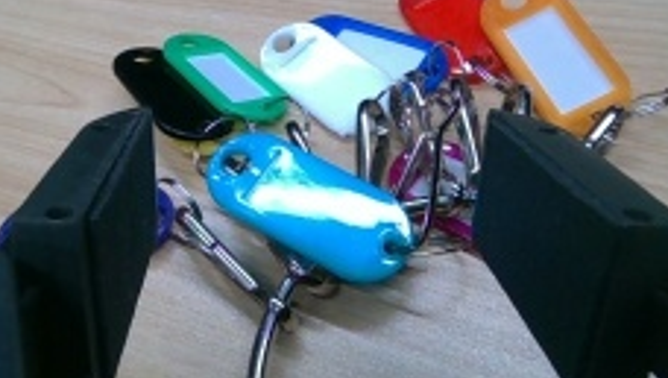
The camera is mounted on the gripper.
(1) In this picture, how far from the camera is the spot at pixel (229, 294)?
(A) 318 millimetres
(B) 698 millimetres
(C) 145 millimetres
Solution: (C)
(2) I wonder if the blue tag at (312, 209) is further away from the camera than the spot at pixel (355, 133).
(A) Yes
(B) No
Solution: (B)
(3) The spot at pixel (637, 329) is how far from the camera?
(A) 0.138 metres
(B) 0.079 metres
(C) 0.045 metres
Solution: (B)
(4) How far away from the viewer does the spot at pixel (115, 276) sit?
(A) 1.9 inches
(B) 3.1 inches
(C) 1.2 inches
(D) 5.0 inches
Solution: (B)
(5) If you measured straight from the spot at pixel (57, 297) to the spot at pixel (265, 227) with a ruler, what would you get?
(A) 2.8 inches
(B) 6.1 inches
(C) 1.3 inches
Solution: (A)
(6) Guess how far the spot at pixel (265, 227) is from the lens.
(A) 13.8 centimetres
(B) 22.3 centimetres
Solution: (A)
